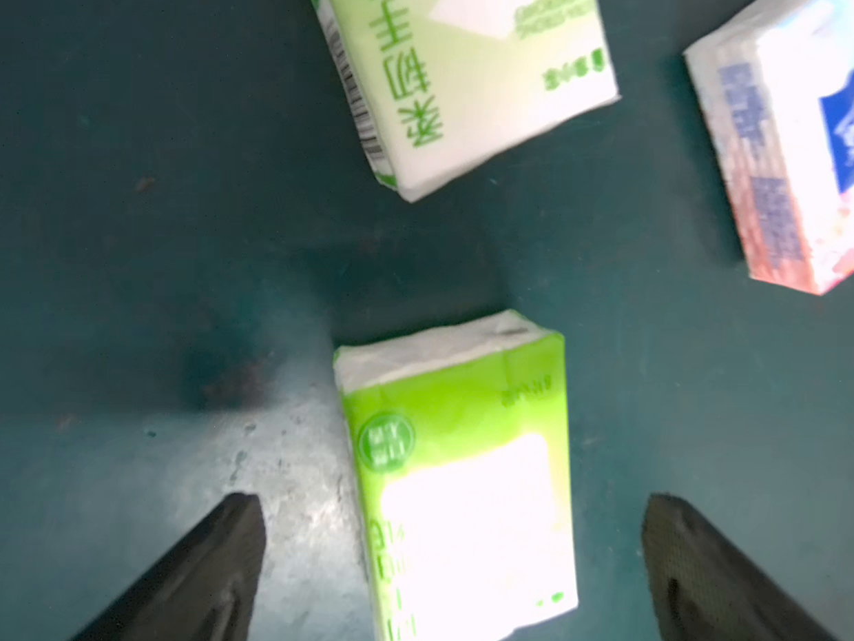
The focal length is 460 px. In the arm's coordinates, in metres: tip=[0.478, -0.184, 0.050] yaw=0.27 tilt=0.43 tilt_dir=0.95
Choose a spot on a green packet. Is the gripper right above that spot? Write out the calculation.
Green packet: pixel (455, 397)
Spot straight below the gripper: (446, 503)
Offset right in the picture: about 0.002 m
Offset up in the picture: about 0.022 m
Picture right, in the arm's axes = (cos(yaw), sin(yaw)) = (cos(0.27), sin(0.27)) = (0.964, 0.267)
Picture up, in the arm's axes = (-sin(yaw), cos(yaw)) = (-0.267, 0.964)
Move = offset right * picture right + offset up * picture up = 0.002 * (0.964, 0.267) + 0.022 * (-0.267, 0.964) = (-0.004, 0.022) m
Goal = tip + move = (0.478, -0.184) + (-0.004, 0.022) = (0.474, -0.162) m
Distance to move = sqrt((-0.004)^2 + 0.022^2) = 0.022 m
Lined up (within 0.02 m)? 0.022 >= 0.02, so no
